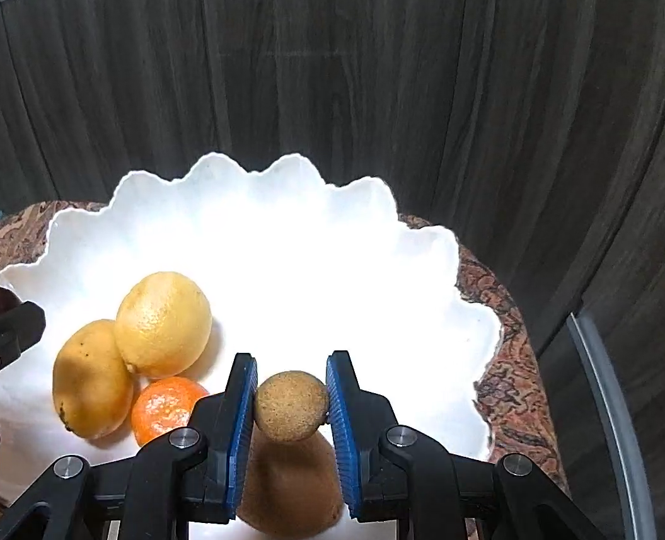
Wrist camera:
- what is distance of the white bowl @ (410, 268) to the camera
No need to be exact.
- Depth: 226 mm.
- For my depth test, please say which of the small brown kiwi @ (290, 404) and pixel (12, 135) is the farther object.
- Farther: pixel (12, 135)
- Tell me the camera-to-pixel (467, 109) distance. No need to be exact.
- Around 592 mm.
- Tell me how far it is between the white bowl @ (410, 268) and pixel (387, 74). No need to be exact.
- Roughly 449 mm in a straight line.
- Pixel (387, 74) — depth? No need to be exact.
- 553 mm or so.
